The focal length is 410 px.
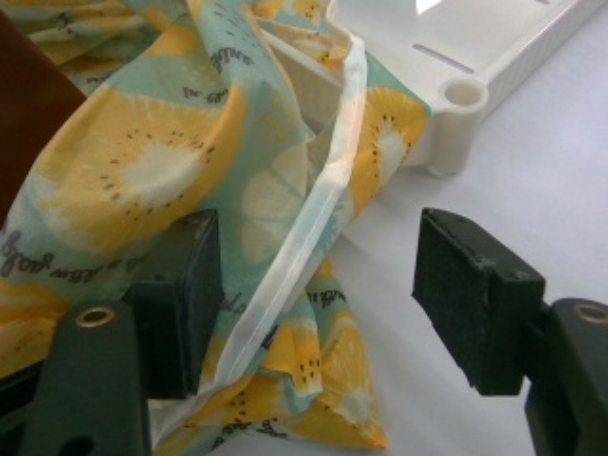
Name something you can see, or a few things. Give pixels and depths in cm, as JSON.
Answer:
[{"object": "cloth bag", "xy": [130, 171], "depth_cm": 7.9}]

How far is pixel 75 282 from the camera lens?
78 millimetres

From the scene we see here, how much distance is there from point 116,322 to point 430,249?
68 mm

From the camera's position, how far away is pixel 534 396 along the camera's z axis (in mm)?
73

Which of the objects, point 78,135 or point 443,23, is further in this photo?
point 443,23

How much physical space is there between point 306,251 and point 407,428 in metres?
0.07

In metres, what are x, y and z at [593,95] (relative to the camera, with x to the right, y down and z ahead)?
(0.127, -0.058, 0.183)

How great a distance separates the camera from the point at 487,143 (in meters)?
0.18

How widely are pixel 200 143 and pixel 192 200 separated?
0.01 meters

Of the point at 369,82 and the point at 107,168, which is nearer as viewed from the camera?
the point at 107,168

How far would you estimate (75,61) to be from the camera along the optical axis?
235 millimetres

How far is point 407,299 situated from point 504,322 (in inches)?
3.05

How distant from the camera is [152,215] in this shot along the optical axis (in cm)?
7.6

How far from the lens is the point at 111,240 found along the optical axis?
3.09 inches

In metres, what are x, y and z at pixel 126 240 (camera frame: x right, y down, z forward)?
(-0.035, 0.002, 0.080)

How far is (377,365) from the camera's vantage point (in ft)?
0.47

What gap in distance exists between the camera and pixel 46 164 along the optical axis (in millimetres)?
71
